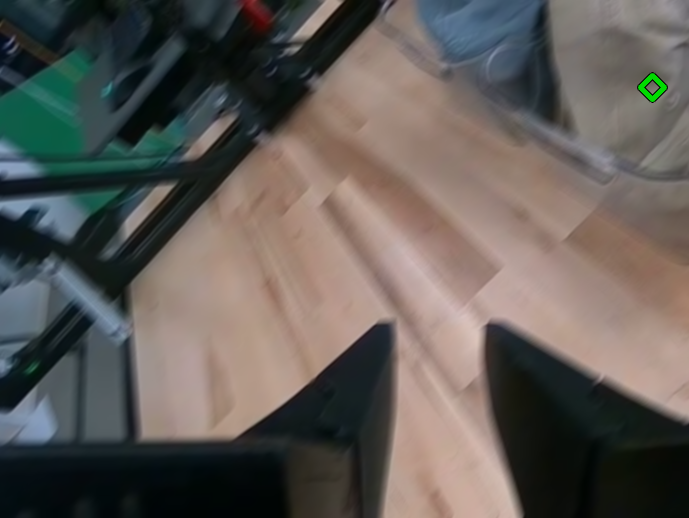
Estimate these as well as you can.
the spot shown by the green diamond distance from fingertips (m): 0.260
